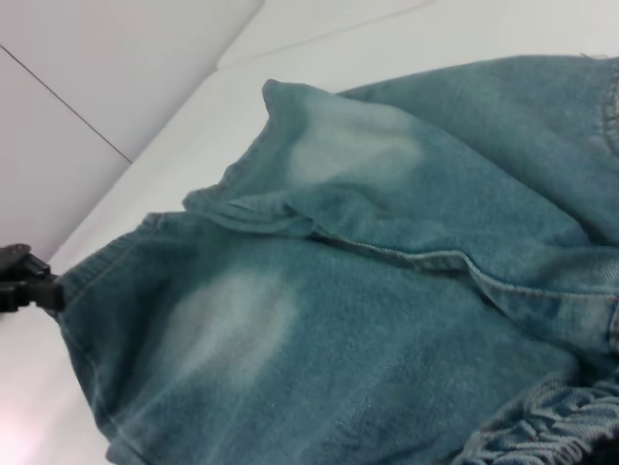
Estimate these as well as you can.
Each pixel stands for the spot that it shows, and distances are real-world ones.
Let me check the distance from the spot at pixel [235, 277] to the spot at pixel [222, 139]. Reply in plain English. ~28.9 centimeters
Can you measure the spot at pixel [111, 56] to the spot at pixel [329, 417]? Reply in plain English. Looks like 73.9 centimeters.
Please tell me the depth of the spot at pixel [222, 139] as seen from the camera. Reply in plain English. I'd estimate 70.2 centimeters.
Quick one: the spot at pixel [390, 386] or the spot at pixel [235, 277], which is farther out from the camera? Reply in plain English. The spot at pixel [235, 277], it's more distant.
How much distance separates the camera from the spot at pixel [209, 425]? Reply in plain English. It's 35.6 centimeters away.
Where along the depth axis is the spot at pixel [111, 56], counting from the camera? Reply in plain English. Around 87.1 centimeters.
The spot at pixel [340, 232] further away than the spot at pixel [329, 417]? Yes.
